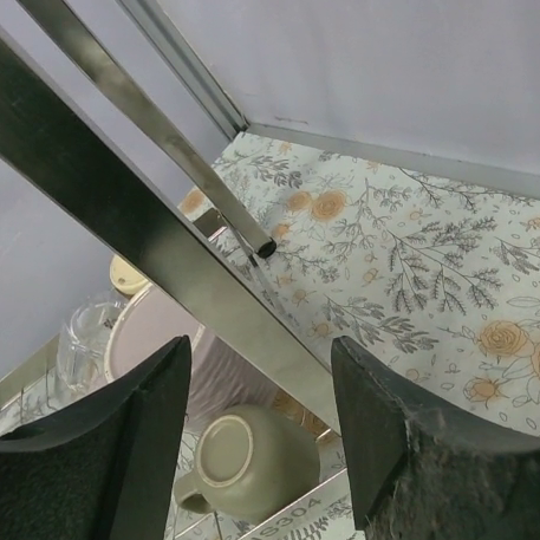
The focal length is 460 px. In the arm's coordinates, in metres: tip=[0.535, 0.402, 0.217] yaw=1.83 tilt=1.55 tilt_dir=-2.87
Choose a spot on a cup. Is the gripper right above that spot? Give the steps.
Cup: at (255, 460)
Where the gripper would land: (432, 495)
Offset right in the picture ≈ -0.067 m
Offset up in the picture ≈ 0.005 m
Picture right, in the arm's axes = (cos(yaw), sin(yaw)) = (cos(1.83), sin(1.83)) = (-0.256, 0.967)
Picture up, in the arm's axes = (-sin(yaw), cos(yaw)) = (-0.967, -0.256)
Move = offset right × picture right + offset up × picture up = -0.067 × (-0.256, 0.967) + 0.005 × (-0.967, -0.256) = (0.012, -0.066) m
Target = tip + move = (0.535, 0.402) + (0.012, -0.066) = (0.547, 0.336) m
Distance to move = √(0.012² + (-0.066)²) = 0.067 m
Lined up (within 0.02 m)? 0.067 ≥ 0.02, so no
